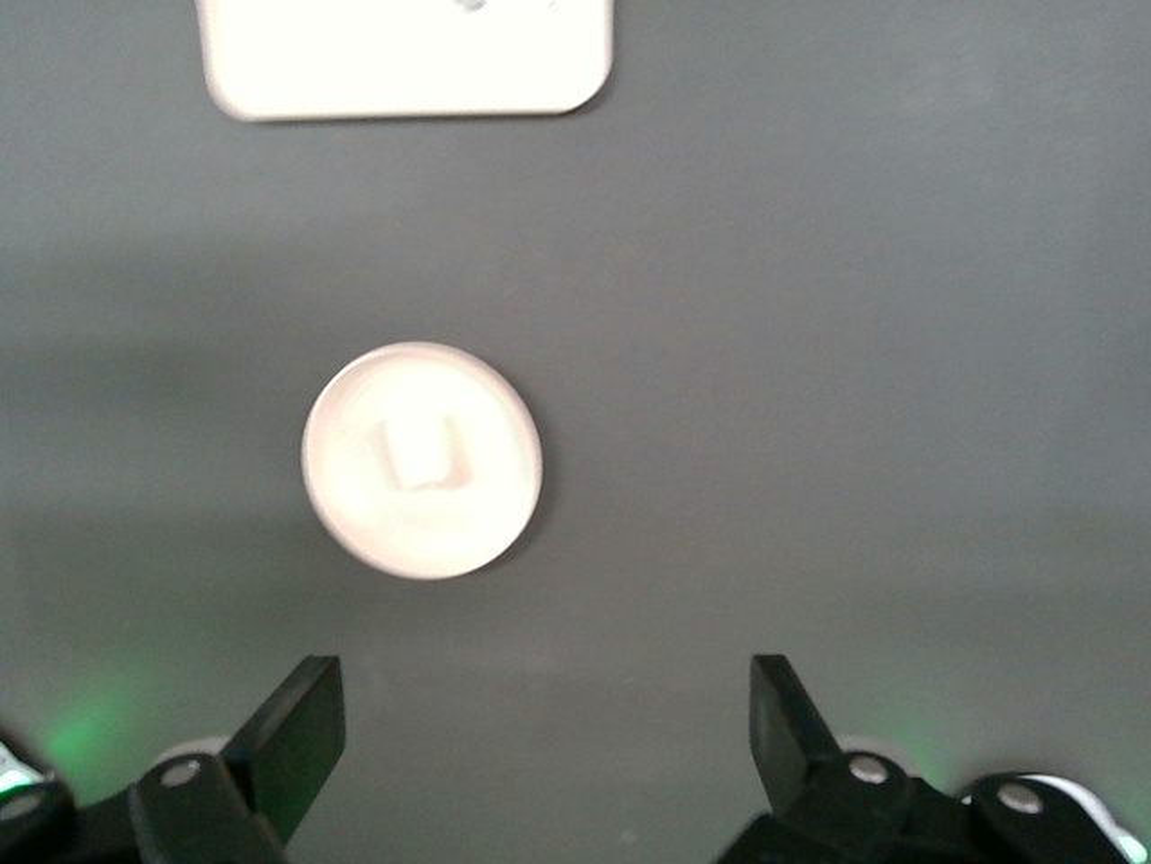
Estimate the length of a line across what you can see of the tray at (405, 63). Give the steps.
Actual size ≈ 31.8 cm
Edge pixels: (204, 61), (612, 61)
Size in pixels = 612 − 204 = 408 px
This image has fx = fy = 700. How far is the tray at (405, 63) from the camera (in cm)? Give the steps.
Depth = focal length × actual size / size in pixels = 700 × 31.8 / 408 = 54.6 cm
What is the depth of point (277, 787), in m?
0.121
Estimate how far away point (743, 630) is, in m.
0.610
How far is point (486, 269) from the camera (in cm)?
55.7
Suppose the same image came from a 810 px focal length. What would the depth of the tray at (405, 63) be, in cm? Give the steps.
Depth = focal length × actual size / size in pixels = 810 × 31.8 / 408 = 63.1 cm
